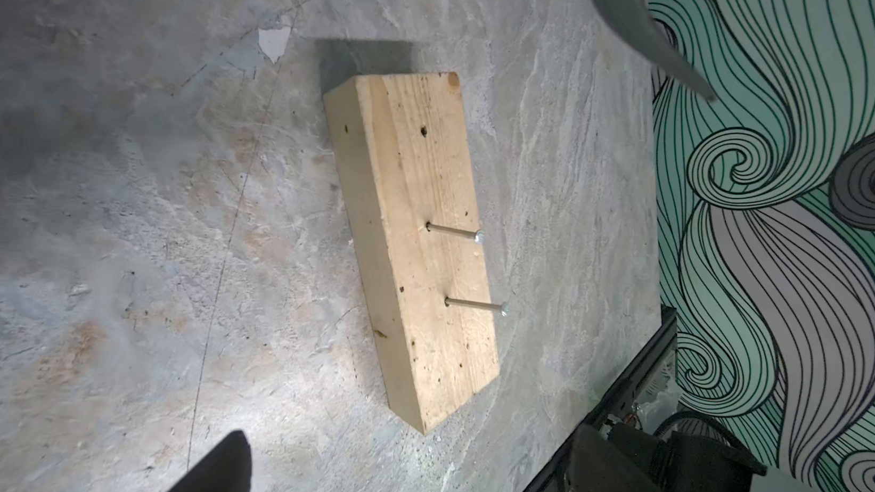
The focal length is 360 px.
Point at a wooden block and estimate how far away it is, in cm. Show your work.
Location: (398, 128)
Endpoints: (389, 76), (441, 420)
Size in pixels = sqrt((441 - 389)**2 + (420 - 76)**2) = 348 px
Physical size ~ 19.8 cm
Distance from the camera = focal length * physical size / size in pixels = 360 * 19.8 / 348 = 20.5 cm
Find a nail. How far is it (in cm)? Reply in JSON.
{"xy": [468, 235], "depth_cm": 23.1}
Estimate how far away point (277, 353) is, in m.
0.203
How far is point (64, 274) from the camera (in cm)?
14.8
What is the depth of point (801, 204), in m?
0.495
